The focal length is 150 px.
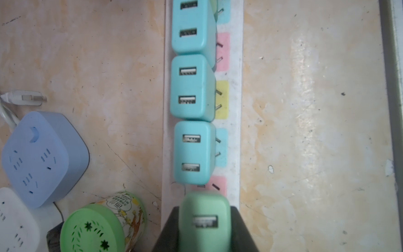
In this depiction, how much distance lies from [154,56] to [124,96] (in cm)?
6.3

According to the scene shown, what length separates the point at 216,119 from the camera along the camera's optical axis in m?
0.144

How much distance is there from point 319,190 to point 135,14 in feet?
0.935

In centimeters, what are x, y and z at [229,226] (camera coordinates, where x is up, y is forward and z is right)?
(-4.5, 7.3, 1.3)

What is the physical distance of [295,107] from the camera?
0.155 metres

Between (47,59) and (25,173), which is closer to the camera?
(25,173)

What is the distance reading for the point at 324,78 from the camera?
0.150 m

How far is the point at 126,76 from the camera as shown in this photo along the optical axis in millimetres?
203

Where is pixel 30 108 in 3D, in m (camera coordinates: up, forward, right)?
(0.024, 0.243, -0.262)

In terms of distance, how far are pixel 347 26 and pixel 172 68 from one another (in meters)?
0.174

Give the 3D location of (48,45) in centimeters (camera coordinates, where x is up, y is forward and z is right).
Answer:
(11.2, 23.6, -22.8)

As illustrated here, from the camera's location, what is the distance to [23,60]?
0.247 metres

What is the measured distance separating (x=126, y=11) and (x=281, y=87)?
0.702 ft

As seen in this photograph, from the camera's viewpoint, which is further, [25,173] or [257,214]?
[25,173]

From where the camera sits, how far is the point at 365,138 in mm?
140

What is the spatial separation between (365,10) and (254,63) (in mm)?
108

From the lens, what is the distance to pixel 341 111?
0.478 feet

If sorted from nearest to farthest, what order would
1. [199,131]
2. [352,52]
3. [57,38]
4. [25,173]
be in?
[199,131]
[352,52]
[25,173]
[57,38]

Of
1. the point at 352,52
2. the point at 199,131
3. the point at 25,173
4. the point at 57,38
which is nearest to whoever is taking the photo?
the point at 199,131

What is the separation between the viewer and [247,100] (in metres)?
0.167

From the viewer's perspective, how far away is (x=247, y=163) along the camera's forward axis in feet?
0.543

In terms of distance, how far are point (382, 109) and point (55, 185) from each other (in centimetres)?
35.8
